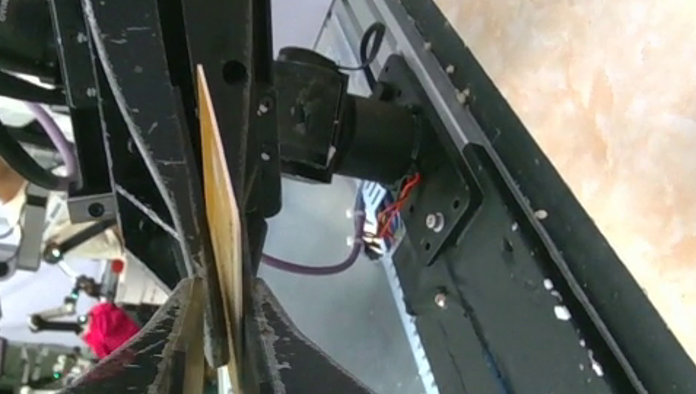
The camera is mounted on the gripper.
Point column 348, row 32 — depth, in inches? Answer in JSON.
Answer: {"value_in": 27.3}
Compute the depth of point column 327, row 0 in camera coordinates. (in inches) Answer in JSON.
Answer: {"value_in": 29.5}
Depth estimate for point column 628, row 25, please. (in inches) Answer in JSON.
Answer: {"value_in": 13.6}
Point column 544, row 210 — depth, in inches? Answer in JSON.
Answer: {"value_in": 15.0}
Q: distance between point column 536, row 50 and point column 327, row 0, in inches? Answer in JSON.
Answer: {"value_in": 15.6}
i need the depth for point column 463, row 308
(in inches) Answer in JSON.
Answer: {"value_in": 16.3}
In this picture, how far from the camera is point column 536, row 50, in inches? Answer in JSON.
Answer: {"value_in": 16.0}
Does point column 187, row 244 lie beyond 16 in of the camera? Answer in JSON.
Answer: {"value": false}
